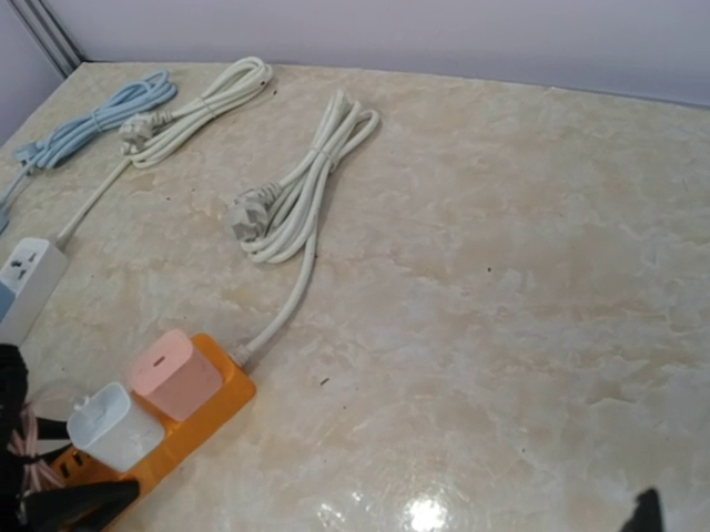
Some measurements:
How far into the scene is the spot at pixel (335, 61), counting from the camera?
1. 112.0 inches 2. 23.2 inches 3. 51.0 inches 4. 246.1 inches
2.

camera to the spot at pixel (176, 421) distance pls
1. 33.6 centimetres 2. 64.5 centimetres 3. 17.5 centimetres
1.

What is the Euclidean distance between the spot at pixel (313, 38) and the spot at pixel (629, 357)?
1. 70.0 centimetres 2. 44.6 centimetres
2.

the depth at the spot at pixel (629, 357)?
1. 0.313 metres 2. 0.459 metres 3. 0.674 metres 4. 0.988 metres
1.

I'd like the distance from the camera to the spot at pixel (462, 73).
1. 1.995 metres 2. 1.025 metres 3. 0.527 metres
3.

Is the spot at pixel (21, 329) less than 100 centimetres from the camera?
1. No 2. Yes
2.

